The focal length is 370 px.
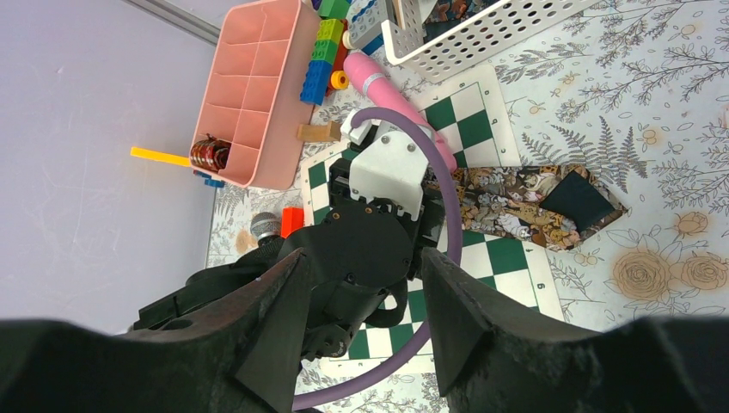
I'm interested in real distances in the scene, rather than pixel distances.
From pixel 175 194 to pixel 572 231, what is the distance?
2.537ft

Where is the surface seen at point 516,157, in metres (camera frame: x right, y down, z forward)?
(0.159, -0.058, 0.398)

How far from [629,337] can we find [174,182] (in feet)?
2.941

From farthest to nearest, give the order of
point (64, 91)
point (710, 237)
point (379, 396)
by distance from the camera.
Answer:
1. point (64, 91)
2. point (379, 396)
3. point (710, 237)

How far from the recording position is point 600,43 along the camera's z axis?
14.19 inches

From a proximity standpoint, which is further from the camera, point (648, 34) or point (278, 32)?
point (278, 32)

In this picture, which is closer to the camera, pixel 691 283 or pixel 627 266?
pixel 691 283

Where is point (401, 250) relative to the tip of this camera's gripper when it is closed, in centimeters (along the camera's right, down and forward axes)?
(2.0, 0.5, 6.4)

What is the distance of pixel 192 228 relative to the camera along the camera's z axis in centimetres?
84.0

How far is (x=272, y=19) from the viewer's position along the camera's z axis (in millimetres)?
618

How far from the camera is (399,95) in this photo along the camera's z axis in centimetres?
47.6

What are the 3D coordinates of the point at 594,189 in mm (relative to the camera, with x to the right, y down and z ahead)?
(209, -19, 340)

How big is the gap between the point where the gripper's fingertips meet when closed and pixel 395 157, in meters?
0.128

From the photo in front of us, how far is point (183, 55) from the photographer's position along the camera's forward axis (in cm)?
81.9

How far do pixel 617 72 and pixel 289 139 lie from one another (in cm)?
43.7

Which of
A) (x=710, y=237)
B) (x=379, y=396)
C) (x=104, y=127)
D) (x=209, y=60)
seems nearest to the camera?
(x=710, y=237)

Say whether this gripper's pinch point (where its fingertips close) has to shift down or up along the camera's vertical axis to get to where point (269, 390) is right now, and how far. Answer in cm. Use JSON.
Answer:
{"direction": "down", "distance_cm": 2.5}

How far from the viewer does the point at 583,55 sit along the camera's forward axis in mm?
370

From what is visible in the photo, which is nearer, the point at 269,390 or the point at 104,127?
the point at 269,390

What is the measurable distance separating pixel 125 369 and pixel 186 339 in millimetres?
17

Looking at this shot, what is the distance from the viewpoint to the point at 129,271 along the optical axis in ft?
2.437

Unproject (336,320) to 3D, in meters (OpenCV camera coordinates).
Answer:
(-0.020, 0.068, 0.230)

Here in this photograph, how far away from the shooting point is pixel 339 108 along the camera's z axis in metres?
0.583

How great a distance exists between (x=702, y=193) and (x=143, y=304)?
896 millimetres

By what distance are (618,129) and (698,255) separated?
0.411 feet

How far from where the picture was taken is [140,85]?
75.2cm

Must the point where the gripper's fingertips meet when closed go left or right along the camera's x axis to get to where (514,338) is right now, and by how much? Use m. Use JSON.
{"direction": "right", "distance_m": 0.025}
